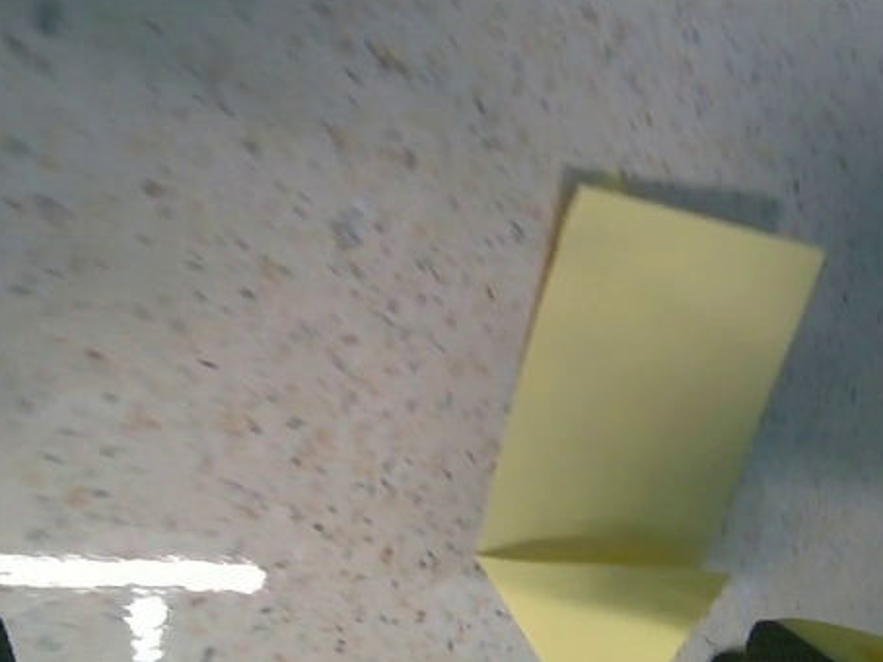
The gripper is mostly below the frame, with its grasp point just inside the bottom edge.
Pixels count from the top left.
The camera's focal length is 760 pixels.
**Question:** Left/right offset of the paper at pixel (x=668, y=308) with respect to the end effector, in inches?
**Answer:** 3.3 inches to the right

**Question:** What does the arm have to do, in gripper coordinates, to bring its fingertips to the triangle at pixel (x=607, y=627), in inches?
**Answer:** 3.0 inches to the right, 4.5 inches down, 4.6 inches forward

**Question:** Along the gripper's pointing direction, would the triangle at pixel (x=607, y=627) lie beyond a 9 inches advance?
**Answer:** nope

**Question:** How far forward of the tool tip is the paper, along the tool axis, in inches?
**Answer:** 5.4 inches

